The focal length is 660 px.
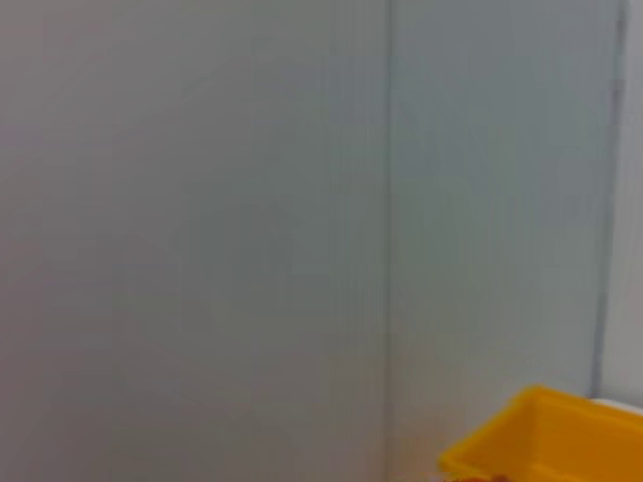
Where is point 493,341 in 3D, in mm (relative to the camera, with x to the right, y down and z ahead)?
(147, 86, 568)

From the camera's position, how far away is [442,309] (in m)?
0.497

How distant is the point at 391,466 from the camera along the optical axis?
1.547ft

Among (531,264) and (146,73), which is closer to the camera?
(146,73)

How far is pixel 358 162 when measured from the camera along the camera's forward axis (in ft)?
1.311

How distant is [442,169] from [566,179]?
22.2cm

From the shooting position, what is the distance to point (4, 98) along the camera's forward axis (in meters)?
0.241

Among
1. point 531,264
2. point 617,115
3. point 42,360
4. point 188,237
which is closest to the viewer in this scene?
point 42,360

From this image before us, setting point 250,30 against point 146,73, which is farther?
point 250,30

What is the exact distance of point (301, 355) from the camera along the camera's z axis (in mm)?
382

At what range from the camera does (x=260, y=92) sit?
33.3cm

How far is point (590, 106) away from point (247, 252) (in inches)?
18.13

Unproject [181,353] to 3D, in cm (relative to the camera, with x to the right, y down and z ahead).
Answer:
(-6.7, 5.4, 31.6)

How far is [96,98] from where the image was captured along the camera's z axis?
0.267 meters

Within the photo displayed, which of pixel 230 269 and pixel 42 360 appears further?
pixel 230 269

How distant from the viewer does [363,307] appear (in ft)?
1.384

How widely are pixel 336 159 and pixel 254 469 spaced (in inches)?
7.11

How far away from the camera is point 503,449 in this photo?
453 millimetres

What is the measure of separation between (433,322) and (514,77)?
208 millimetres

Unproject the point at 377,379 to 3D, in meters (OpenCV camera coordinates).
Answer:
(0.038, 0.093, 0.444)

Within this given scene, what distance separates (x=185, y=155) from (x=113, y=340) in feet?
0.290

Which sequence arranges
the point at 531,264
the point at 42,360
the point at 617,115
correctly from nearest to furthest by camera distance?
the point at 42,360
the point at 531,264
the point at 617,115

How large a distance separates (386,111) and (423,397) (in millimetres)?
215
